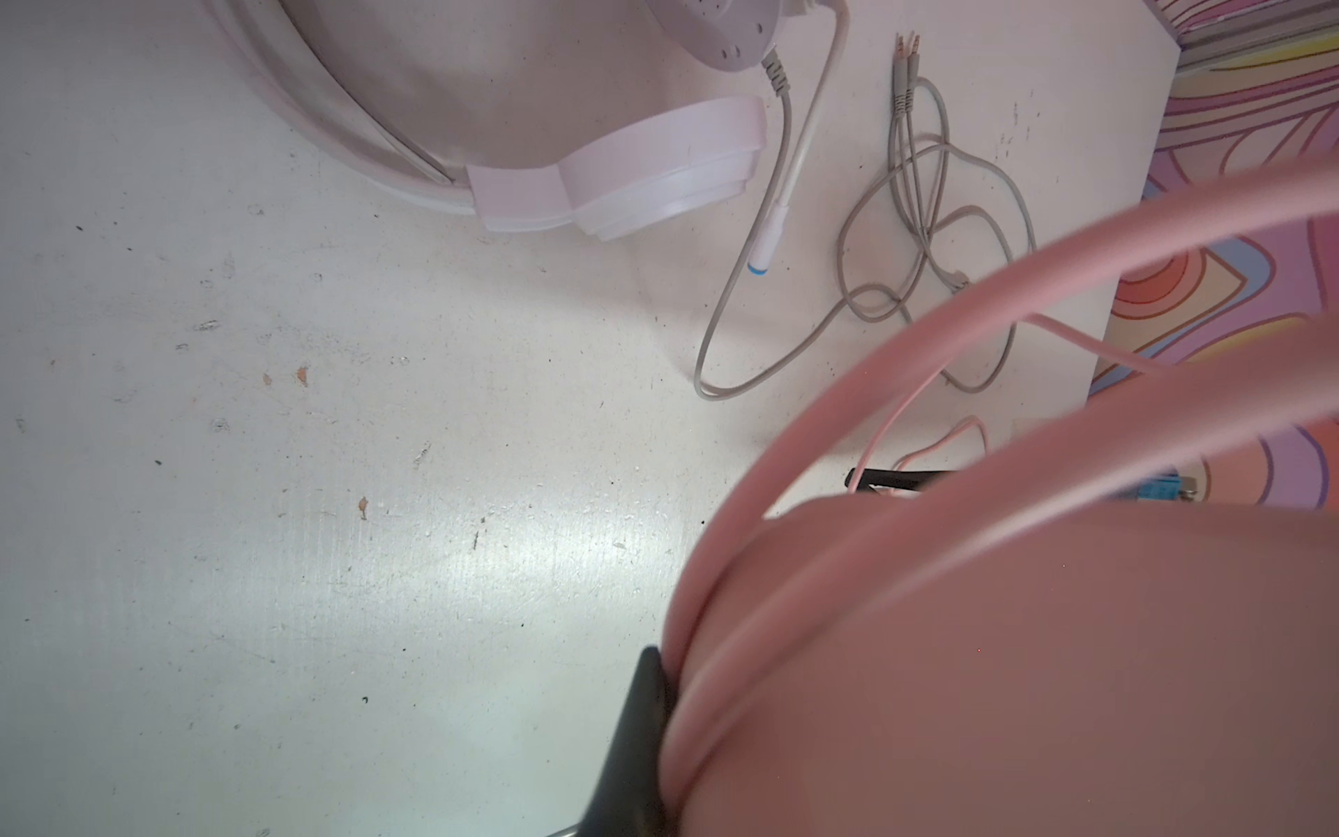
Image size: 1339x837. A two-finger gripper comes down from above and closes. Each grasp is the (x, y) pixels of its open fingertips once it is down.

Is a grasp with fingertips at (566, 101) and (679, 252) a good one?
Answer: Yes

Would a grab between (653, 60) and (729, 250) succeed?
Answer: Yes

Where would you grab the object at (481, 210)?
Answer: [[606, 102], [641, 259]]

